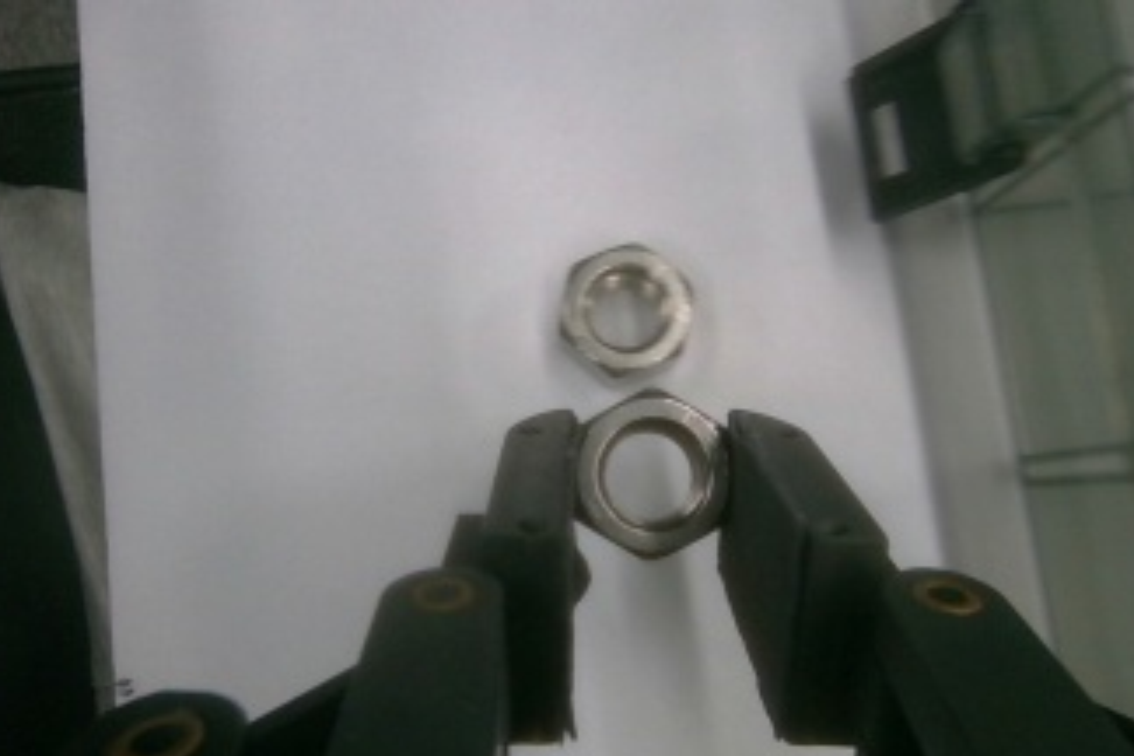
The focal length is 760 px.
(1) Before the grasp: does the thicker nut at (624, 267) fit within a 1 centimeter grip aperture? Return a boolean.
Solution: False
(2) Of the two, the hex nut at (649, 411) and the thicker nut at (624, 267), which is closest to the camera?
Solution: hex nut
